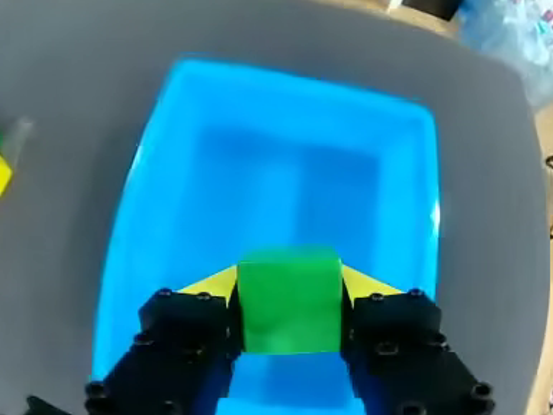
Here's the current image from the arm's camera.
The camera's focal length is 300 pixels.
Prompt: Estimate the true distance between point (484, 228) and the green cube at pixel (288, 302). [inches]
Response: 8.9 inches

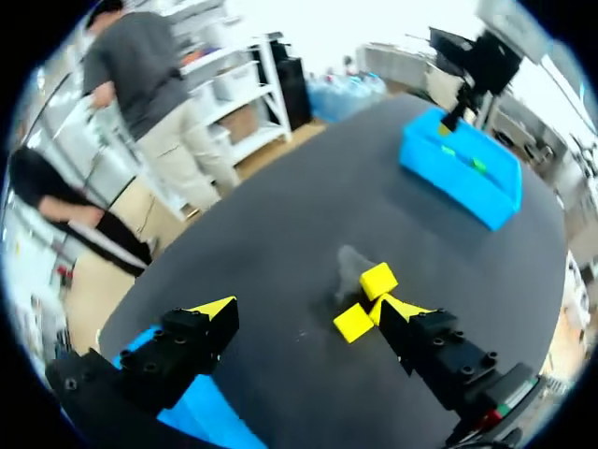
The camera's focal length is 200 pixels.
Prompt: Estimate the true distance between the yellow cubes at pixel (356, 324) and point (239, 175). [inches]
Response: 57.7 inches

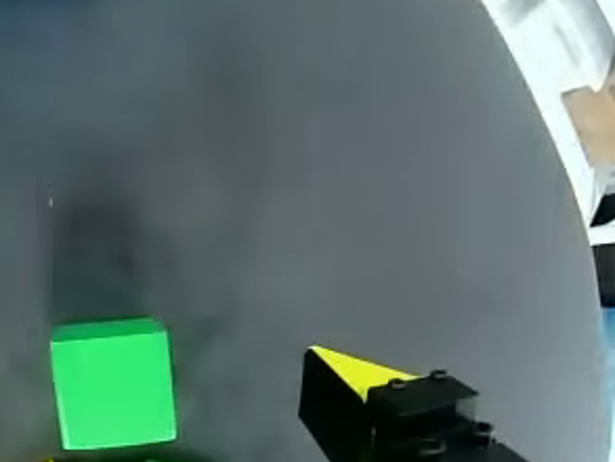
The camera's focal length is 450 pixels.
Prompt: Estimate the true distance between point (257, 278) and the green cube at pixel (112, 383). [inches]
Response: 2.3 inches

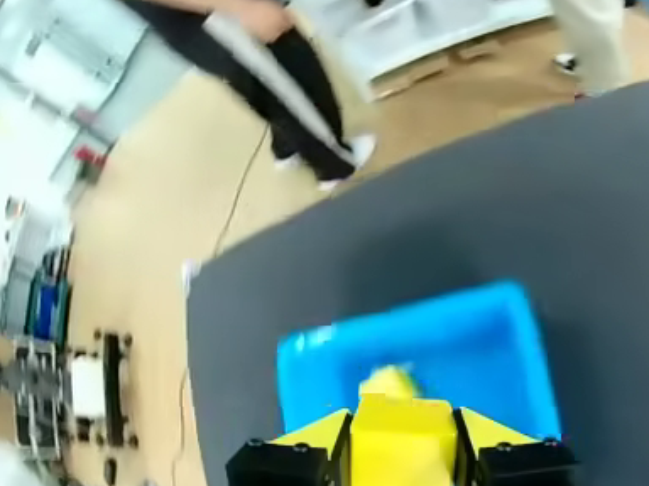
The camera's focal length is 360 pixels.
Prompt: Estimate the true distance between point (235, 434) and the held yellow cube at pixel (401, 461). [inches]
Response: 11.5 inches

